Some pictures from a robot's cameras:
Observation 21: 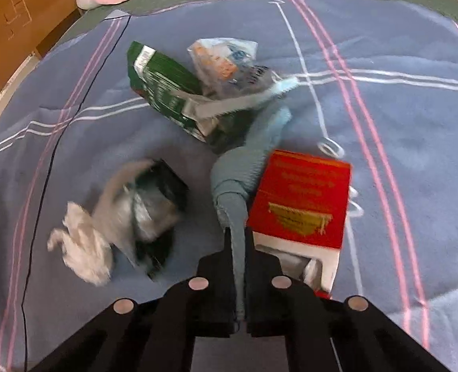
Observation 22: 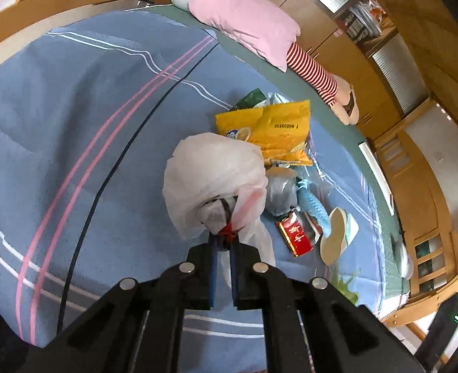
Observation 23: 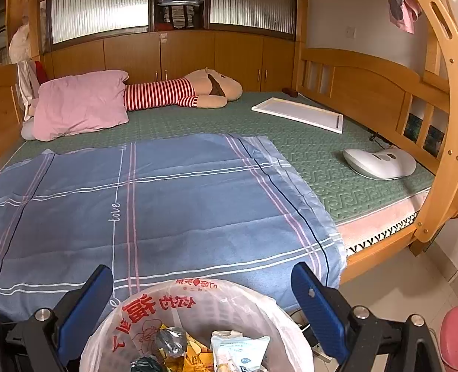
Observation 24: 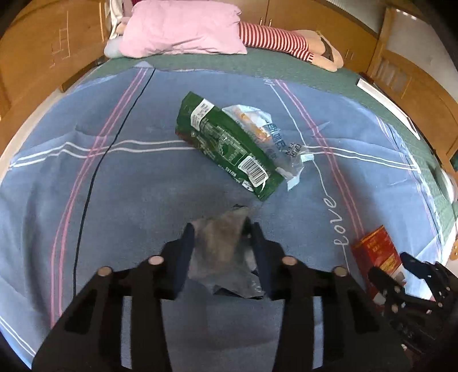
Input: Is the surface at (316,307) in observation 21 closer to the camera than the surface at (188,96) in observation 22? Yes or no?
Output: yes
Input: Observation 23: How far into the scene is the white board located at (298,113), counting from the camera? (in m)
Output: 1.211
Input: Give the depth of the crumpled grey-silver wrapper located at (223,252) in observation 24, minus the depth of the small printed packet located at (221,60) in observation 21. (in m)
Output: -0.108
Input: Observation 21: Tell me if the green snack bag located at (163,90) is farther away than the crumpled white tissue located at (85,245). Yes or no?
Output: yes
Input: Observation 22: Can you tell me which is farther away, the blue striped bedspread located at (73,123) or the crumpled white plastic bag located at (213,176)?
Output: blue striped bedspread
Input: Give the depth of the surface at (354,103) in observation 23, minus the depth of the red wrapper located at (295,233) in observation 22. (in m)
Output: 0.995
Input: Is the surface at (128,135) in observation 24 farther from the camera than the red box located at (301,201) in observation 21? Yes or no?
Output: yes
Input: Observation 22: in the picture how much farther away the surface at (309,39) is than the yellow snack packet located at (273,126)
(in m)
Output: 0.761
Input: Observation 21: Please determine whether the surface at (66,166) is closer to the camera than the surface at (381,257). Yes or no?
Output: no
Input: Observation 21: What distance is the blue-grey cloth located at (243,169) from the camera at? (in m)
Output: 0.148
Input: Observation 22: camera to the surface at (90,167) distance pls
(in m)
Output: 0.139
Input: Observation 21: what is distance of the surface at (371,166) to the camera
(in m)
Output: 0.165
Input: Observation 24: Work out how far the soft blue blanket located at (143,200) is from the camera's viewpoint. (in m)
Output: 0.166
